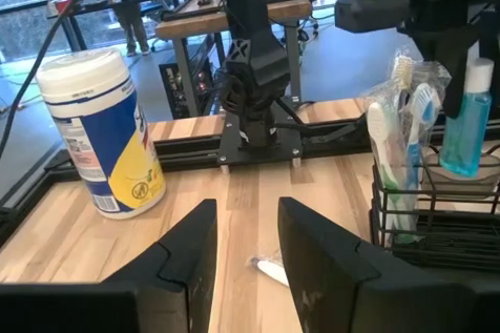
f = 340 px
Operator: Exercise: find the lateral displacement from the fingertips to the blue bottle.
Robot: right 174mm
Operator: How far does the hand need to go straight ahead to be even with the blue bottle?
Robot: 149mm
